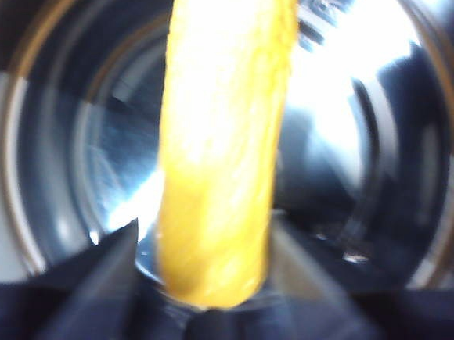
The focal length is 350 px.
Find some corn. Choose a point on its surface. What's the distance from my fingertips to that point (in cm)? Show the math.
Where the fingertips would meet: at (212, 235), depth ≈ 12.3 cm
Corn: at (223, 132), depth ≈ 10.8 cm
Forward = object depth − fingertip depth = 10.8 − 12.3 = -1.5 cm
Right of the fingertips ≈ 0.3 cm
Down from the fingertips ≈ -3.5 cm
Distance = √(forward² + right² + down²) = √((-1.5)² + 0.3² + (-3.5)²) = 3.8 cm
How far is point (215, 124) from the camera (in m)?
0.108
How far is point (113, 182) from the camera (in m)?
0.180
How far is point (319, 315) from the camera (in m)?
0.093
